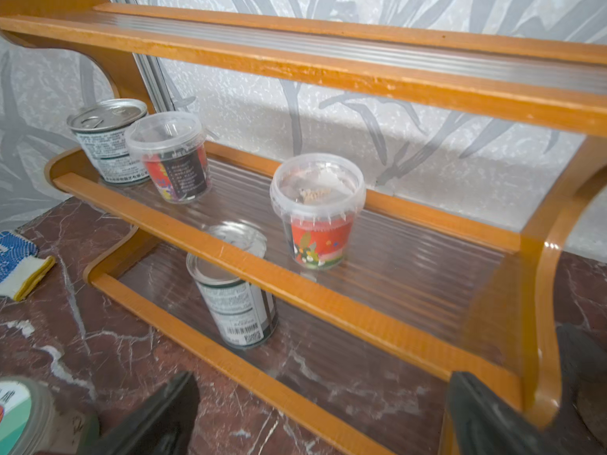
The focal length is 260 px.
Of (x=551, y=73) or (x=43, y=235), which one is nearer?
(x=551, y=73)

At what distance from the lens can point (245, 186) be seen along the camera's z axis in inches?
12.28

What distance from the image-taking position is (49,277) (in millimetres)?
434

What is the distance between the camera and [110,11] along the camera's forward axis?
30.1 centimetres

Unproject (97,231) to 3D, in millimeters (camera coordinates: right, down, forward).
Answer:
(-365, 6, 501)

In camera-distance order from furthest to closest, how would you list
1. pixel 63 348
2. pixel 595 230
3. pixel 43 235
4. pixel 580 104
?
pixel 43 235 > pixel 595 230 > pixel 63 348 > pixel 580 104

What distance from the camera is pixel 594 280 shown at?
366mm

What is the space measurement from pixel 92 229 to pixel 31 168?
205 millimetres

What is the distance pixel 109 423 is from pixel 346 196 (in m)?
0.335

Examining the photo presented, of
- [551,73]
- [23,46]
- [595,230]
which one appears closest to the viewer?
[551,73]

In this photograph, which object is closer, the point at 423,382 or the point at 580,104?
the point at 580,104

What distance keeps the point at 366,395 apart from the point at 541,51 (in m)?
0.314

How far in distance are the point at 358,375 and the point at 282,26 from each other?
1.093 feet

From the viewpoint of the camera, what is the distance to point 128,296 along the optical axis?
0.373m

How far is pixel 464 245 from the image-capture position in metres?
0.229

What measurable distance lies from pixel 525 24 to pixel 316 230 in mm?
401

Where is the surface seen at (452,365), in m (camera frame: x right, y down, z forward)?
(0.094, 0.081, 0.159)

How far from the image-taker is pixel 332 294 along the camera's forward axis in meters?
0.199

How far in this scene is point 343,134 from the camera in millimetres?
541

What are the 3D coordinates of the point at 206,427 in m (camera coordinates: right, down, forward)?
(-0.101, 0.196, 0.283)

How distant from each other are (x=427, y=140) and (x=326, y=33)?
0.333 metres

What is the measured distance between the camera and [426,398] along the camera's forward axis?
283 mm
